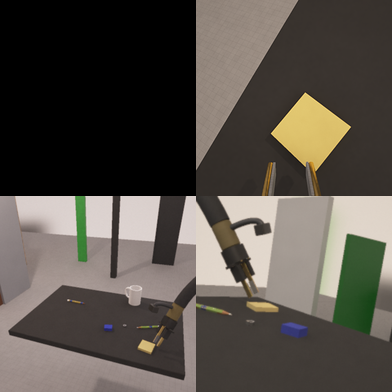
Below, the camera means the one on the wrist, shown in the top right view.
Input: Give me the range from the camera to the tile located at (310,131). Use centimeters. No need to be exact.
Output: 15 cm.
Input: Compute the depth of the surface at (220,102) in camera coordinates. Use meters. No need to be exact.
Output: 0.89 m.
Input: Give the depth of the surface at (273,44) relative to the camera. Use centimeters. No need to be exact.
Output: 20 cm.
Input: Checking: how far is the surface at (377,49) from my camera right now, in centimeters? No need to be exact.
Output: 17 cm.
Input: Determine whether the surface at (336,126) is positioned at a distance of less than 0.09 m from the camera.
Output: Nope.
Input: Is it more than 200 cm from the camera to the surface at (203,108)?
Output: Nope.
